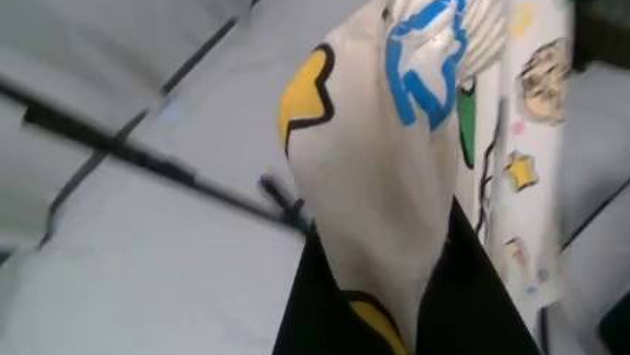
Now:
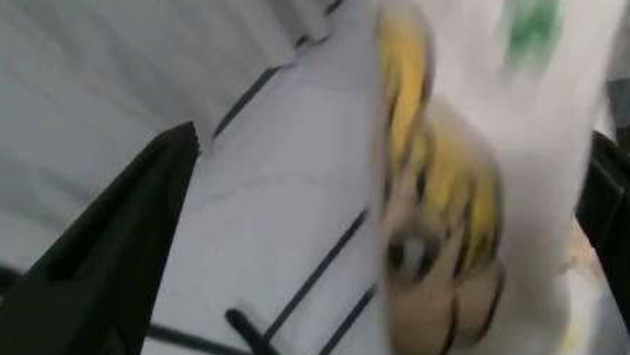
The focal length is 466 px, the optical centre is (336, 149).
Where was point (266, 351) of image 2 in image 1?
[296, 217]
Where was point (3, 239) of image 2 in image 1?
[47, 90]
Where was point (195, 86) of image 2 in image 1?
out of view
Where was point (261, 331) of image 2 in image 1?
[292, 198]
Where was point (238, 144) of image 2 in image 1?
[276, 14]
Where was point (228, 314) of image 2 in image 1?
[263, 179]
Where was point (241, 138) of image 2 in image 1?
[280, 8]
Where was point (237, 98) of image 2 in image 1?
out of view
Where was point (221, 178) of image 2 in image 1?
[258, 49]
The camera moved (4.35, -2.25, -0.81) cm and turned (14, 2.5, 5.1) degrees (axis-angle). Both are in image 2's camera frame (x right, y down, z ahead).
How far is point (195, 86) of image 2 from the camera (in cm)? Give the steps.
Same point in image 1: out of view, so can't triangulate
Estimated depth ≈ 142.5 cm
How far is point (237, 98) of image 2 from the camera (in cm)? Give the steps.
Same point in image 1: out of view, so can't triangulate
Estimated depth ≈ 153.0 cm
